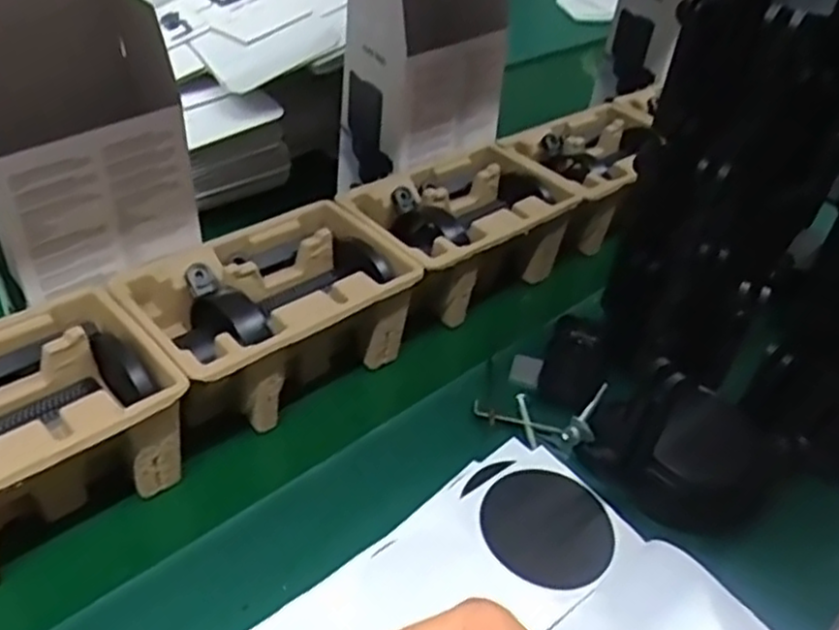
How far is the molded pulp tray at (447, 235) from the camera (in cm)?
77.7
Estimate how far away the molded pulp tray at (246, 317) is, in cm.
65.2
